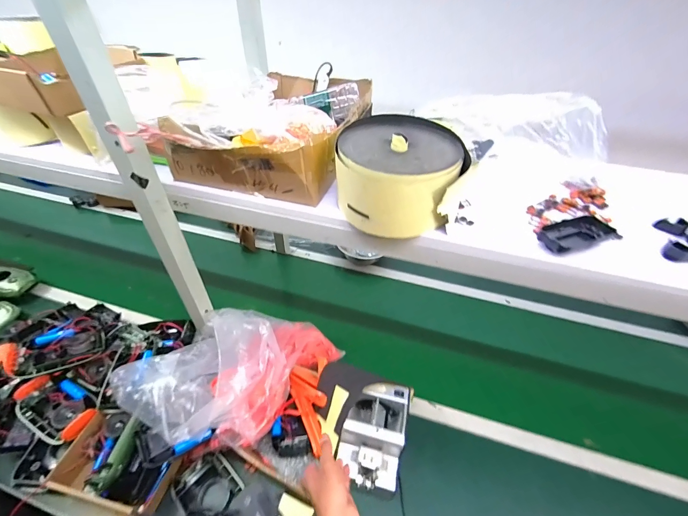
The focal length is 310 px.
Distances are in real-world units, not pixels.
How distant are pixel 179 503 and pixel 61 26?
77.7 cm

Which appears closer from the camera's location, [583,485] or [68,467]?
[68,467]

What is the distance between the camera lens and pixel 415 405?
75.5 centimetres

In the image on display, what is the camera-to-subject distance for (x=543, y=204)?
20.92 inches

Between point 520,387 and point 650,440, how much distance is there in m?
0.35

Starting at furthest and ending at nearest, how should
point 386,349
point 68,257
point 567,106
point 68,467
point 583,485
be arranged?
1. point 386,349
2. point 68,257
3. point 583,485
4. point 68,467
5. point 567,106

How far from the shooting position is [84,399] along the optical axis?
679 millimetres

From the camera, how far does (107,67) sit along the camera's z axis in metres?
0.42

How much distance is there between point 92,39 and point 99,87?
5.6 centimetres

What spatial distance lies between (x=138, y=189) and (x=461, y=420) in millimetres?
841

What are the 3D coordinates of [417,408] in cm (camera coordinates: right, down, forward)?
(18.0, 36.9, 75.4)

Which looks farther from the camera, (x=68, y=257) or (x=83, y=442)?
(x=68, y=257)

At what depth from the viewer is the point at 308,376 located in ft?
2.40

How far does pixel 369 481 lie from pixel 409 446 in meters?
0.14

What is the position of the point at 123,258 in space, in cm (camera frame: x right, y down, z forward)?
(-82.0, 0.2, 113.9)

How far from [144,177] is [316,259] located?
70.3 centimetres

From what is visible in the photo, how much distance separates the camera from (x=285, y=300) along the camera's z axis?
1097 millimetres

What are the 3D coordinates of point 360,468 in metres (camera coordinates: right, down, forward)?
(0.031, 0.404, 0.590)

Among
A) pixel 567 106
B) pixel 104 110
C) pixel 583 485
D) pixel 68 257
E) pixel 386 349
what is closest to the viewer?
pixel 104 110

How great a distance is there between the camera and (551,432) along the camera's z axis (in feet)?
3.76

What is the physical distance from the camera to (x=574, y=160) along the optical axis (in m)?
0.55

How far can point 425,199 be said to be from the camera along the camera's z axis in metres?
0.43

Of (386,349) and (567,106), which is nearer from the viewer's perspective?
(567,106)
